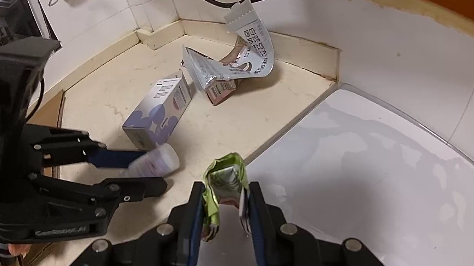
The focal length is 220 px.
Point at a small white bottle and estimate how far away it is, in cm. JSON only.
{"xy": [160, 161], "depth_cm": 17.2}
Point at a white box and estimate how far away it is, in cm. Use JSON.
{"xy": [152, 121], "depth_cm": 19.4}
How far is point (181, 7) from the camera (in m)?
0.421
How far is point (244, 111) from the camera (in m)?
0.225
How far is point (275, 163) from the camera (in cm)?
17.3
